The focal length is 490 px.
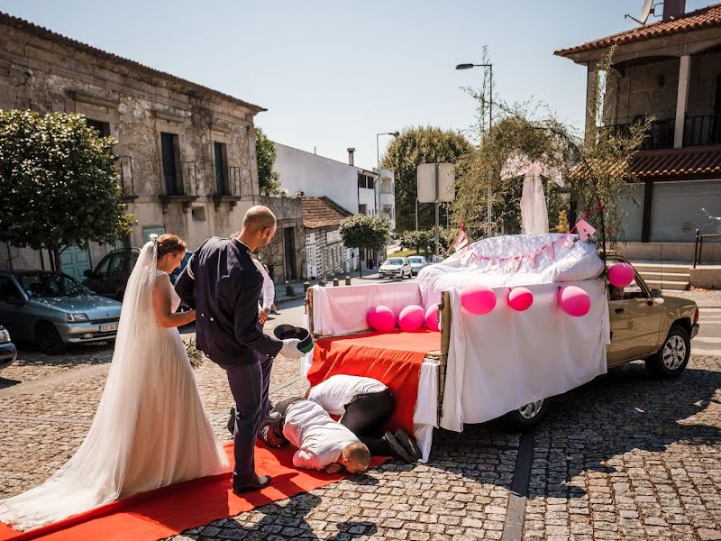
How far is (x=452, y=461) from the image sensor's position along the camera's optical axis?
442 centimetres

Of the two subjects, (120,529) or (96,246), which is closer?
(120,529)

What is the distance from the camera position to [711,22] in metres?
15.5

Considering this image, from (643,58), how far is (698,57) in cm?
196

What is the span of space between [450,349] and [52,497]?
10.8 ft

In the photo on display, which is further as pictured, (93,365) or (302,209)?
(302,209)

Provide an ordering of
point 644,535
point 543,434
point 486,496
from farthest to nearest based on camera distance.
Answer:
point 543,434
point 486,496
point 644,535

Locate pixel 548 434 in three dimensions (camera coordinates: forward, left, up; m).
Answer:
(4.97, -1.91, -1.66)

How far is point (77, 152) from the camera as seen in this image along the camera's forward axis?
11.4 m

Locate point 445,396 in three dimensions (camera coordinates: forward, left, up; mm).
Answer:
(4356, -756, -1113)

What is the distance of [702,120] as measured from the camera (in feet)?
56.8

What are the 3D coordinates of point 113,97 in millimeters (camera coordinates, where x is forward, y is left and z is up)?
(16783, 8277, 5783)

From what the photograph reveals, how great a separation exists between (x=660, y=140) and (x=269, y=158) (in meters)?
22.9

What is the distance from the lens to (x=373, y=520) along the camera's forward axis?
3493 millimetres

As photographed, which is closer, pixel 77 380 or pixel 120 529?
pixel 120 529

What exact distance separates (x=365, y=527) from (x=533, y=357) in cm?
256

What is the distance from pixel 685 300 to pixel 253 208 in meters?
6.27

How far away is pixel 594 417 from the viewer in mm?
5418

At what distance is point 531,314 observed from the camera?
5.01 meters

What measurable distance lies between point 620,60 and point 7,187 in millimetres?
19055

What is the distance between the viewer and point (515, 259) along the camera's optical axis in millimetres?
6481

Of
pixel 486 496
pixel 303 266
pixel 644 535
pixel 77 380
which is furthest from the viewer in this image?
pixel 303 266

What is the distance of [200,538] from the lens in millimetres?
3312
